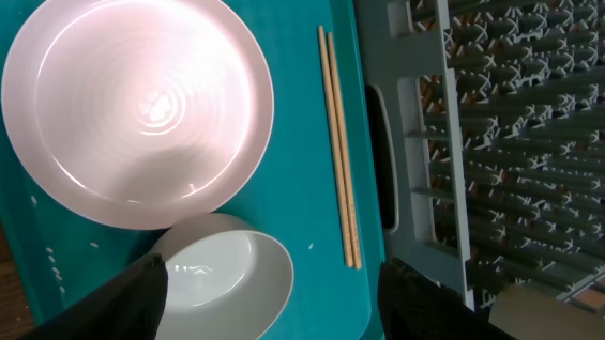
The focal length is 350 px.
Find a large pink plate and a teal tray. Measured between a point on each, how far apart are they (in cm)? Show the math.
Large pink plate: pixel (139, 94), depth ~ 26.7 cm
Teal tray: pixel (48, 265), depth ~ 25.4 cm
Offset across the image ~ 14.3 cm
Depth offset = 26.7 - 25.4 = 1.3 cm
Straight-line distance = sqrt(offset across the image**2 + depth offset**2) = sqrt(14.3**2 + 1.3**2) = 14.4 cm
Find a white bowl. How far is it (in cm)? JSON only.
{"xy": [236, 281], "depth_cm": 30.9}
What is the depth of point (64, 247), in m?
0.259
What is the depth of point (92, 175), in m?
0.255
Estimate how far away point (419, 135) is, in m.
0.300
